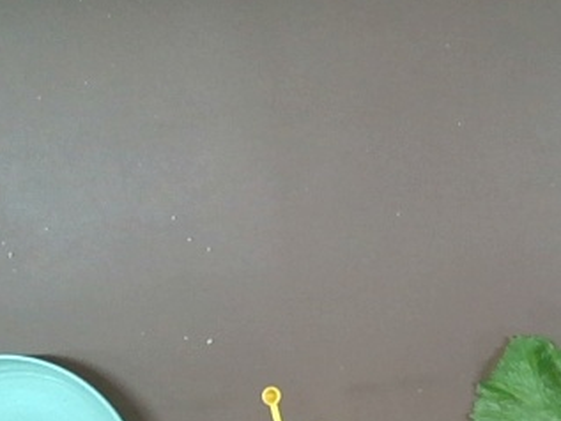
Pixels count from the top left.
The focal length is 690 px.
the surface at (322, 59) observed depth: 51.0 centimeters
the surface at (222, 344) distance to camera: 51.4 centimeters
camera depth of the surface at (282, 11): 51.7 centimeters
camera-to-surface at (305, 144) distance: 51.0 centimeters
